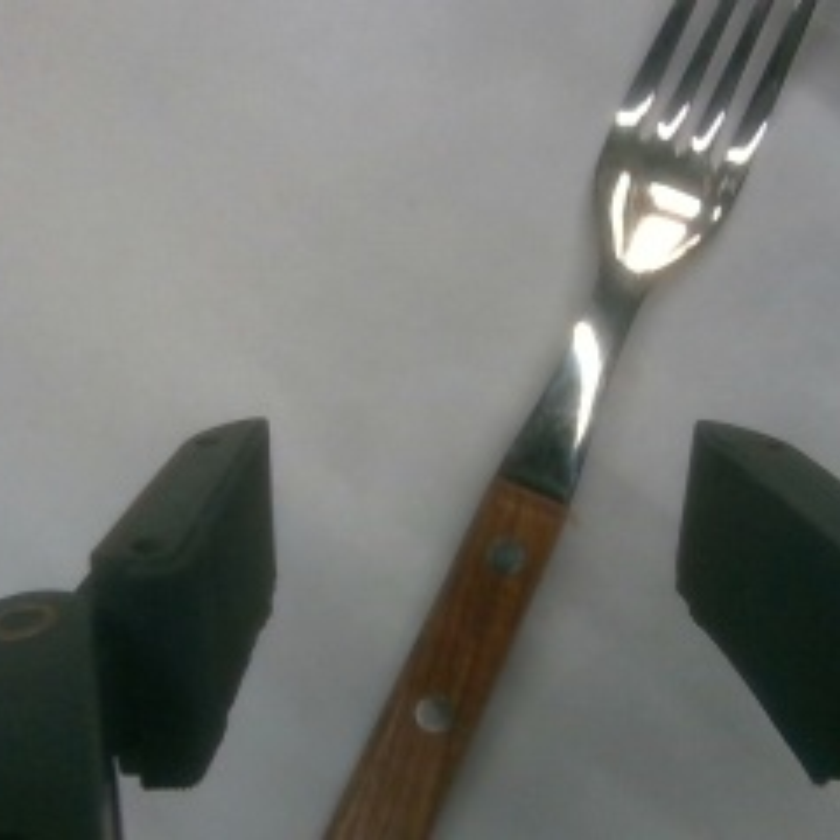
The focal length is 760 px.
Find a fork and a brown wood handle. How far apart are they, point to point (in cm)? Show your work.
Fork: at (691, 120), depth ~ 13.3 cm
Brown wood handle: at (397, 789), depth ~ 11.9 cm
Gap across the image ~ 12.1 cm
Depth gap = 13.3 - 11.9 = 1.4 cm
Distance = sqrt(gap across the image**2 + depth gap**2) = sqrt(12.1**2 + 1.4**2) = 12.2 cm
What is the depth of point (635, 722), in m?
0.129
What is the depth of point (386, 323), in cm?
13.6
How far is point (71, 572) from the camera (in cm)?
13.9
